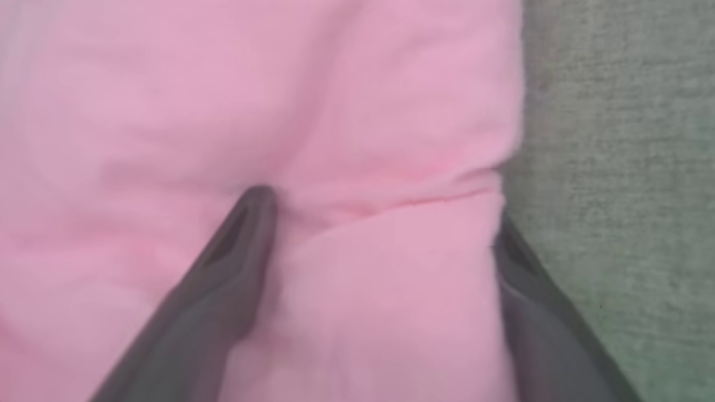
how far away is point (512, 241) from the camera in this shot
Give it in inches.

Looks like 3.4 in.

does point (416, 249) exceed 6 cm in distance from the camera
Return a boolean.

true

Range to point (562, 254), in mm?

93 mm, roughly.

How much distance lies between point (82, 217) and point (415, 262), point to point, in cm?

Best guess: 7.8 cm.

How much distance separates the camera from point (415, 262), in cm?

Depth: 8.6 cm.

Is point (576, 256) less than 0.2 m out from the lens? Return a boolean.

true

